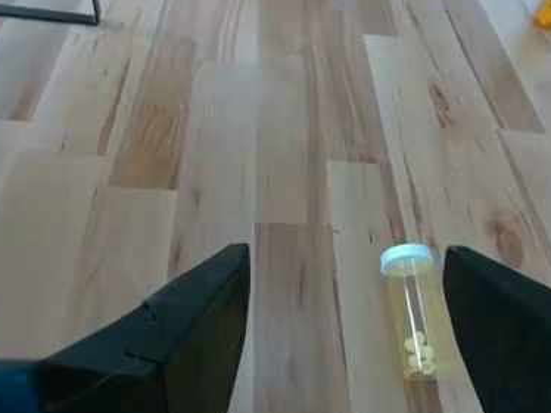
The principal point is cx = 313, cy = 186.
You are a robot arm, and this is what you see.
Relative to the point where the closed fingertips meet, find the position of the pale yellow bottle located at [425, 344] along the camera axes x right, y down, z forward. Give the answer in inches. (1.8, 2.3, 5.0)
